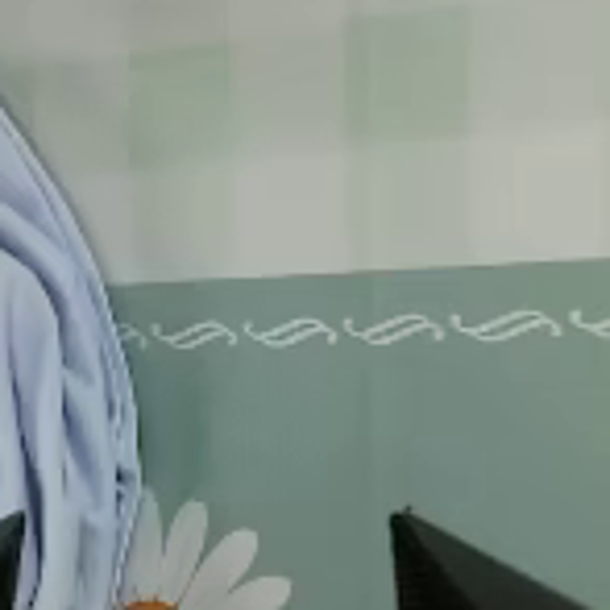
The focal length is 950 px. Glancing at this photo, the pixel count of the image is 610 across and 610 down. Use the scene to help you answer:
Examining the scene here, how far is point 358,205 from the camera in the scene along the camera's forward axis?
1.070 ft

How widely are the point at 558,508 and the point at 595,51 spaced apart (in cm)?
14.1

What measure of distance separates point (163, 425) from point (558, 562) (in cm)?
14.4

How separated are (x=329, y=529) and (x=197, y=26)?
183mm

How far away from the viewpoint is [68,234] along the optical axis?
0.357 m

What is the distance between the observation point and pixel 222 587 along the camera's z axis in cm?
34.4

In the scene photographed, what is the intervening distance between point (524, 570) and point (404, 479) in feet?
0.155

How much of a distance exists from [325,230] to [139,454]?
0.362 feet

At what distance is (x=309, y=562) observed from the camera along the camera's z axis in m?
0.334

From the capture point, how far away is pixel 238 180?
33.8 cm

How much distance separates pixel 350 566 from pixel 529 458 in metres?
0.072

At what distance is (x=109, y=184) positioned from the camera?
0.353m

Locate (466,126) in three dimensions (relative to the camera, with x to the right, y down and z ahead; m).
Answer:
(0.051, -0.057, 0.315)

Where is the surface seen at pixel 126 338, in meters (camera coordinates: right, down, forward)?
(-0.067, 0.012, 0.354)

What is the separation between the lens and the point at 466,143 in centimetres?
31.5

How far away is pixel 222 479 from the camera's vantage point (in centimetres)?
34.4

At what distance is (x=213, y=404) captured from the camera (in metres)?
0.344

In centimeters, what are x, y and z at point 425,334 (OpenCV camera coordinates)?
(4.0, 1.0, 32.1)
